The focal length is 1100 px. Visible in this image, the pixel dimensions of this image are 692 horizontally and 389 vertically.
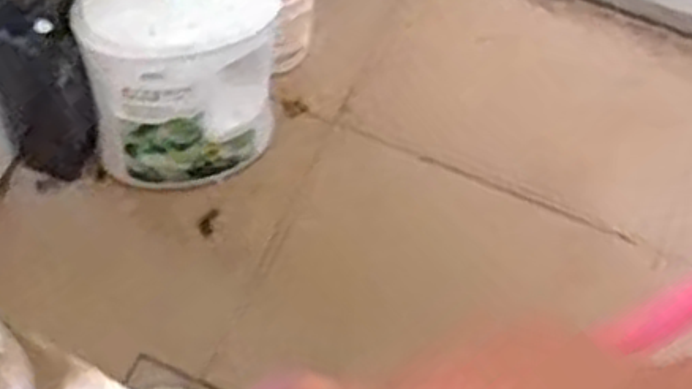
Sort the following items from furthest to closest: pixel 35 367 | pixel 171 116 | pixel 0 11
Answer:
pixel 171 116
pixel 0 11
pixel 35 367

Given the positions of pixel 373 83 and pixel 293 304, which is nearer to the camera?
pixel 293 304

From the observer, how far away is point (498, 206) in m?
0.99

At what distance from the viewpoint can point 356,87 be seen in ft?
3.42

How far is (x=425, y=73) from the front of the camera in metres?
1.06

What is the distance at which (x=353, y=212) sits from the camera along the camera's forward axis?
98.3cm

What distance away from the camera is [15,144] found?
91.9 centimetres

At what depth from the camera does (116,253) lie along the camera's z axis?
108.9 cm

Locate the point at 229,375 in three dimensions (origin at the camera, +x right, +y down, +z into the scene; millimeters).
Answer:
(-95, 147, 897)

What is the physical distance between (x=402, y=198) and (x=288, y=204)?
10.5 centimetres

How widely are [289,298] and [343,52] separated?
0.857 feet

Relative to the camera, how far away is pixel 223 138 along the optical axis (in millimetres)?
893

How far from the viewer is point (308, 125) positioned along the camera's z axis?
1010 millimetres

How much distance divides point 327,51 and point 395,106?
8.4 cm

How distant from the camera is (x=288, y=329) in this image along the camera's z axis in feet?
3.01

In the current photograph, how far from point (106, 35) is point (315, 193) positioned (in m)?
0.28

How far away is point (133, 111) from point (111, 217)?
25.6 centimetres

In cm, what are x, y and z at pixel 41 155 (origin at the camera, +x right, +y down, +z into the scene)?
(-26.4, -3.3, 94.1)

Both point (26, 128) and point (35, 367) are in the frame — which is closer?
point (35, 367)

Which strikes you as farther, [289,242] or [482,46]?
[482,46]

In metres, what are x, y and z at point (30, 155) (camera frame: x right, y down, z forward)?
(-0.274, -0.033, 0.940)

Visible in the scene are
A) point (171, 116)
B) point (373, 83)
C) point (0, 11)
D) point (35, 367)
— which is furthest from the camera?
point (373, 83)

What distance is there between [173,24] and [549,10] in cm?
45.0
